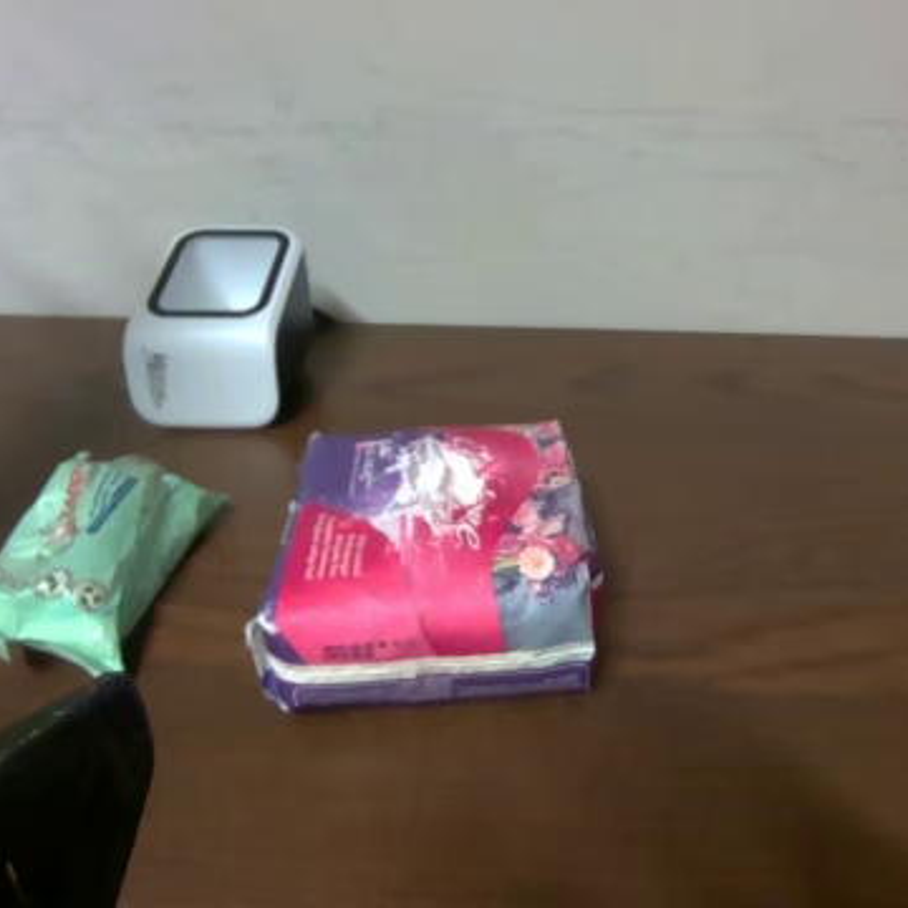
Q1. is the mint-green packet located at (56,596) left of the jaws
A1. yes

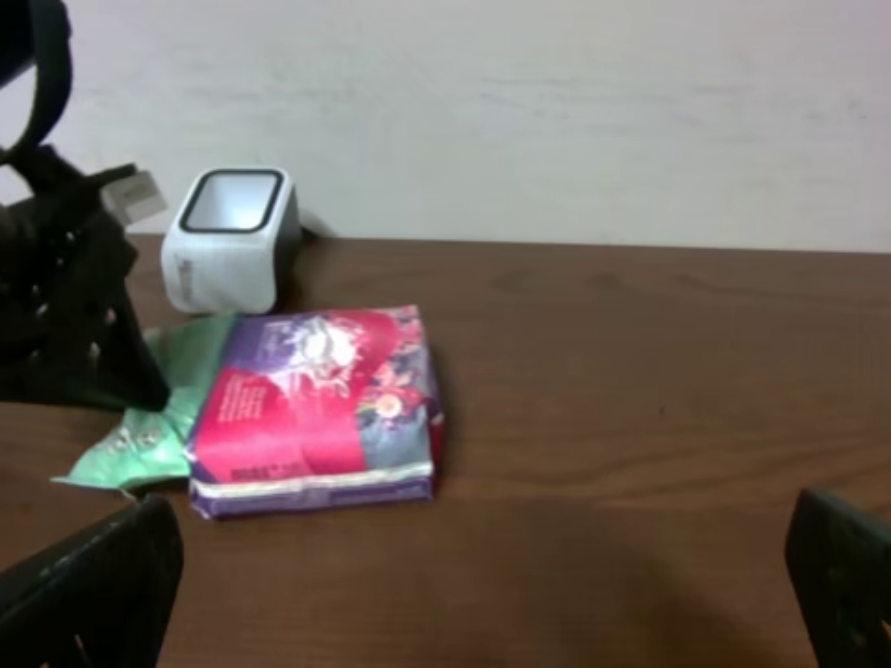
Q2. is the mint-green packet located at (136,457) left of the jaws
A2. yes

